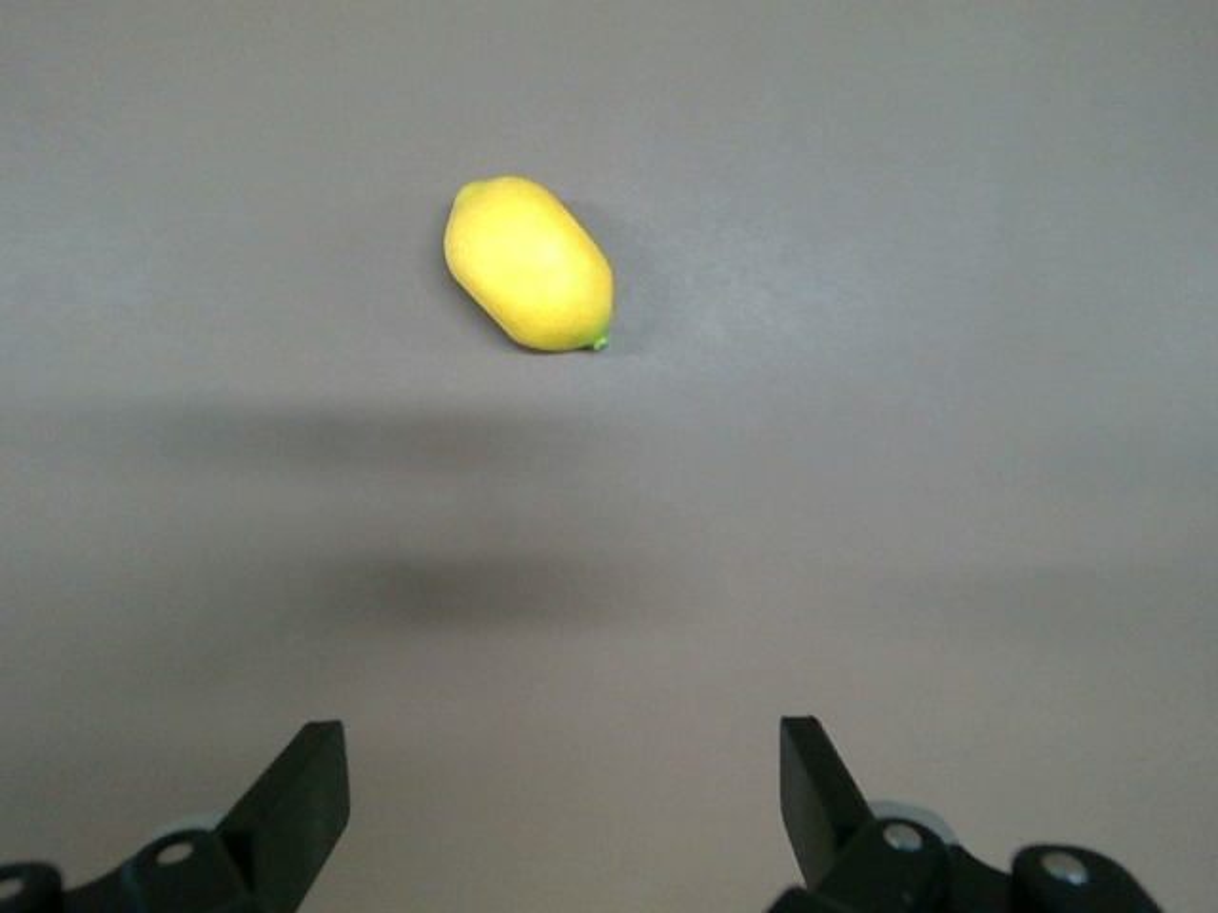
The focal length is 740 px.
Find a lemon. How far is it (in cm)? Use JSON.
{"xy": [526, 261], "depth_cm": 31.5}
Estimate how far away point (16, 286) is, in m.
0.352
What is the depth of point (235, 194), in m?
0.350
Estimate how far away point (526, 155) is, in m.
0.353
